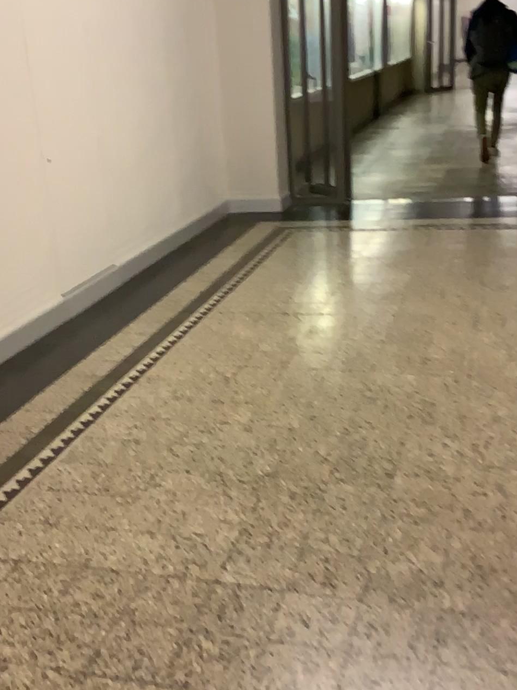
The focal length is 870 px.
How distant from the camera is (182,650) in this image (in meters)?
2.10

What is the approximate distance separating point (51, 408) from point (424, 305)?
2.01 meters

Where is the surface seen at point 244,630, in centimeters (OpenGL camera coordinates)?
(-4, -71, -216)

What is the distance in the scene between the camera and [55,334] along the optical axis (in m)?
4.44

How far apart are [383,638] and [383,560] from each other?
33 cm

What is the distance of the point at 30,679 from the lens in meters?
2.03

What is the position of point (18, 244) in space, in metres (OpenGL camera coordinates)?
(-1.22, 0.51, -4.39)

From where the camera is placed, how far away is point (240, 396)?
3556mm

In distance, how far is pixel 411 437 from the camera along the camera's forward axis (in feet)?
10.3

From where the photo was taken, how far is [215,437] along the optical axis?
3217 mm

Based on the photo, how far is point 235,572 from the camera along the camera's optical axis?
7.85ft

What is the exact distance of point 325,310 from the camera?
14.8ft

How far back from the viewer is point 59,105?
4.74 meters

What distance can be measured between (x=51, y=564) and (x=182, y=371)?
1.48m

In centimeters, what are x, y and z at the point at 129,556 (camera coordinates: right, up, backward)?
(-37, -61, -250)
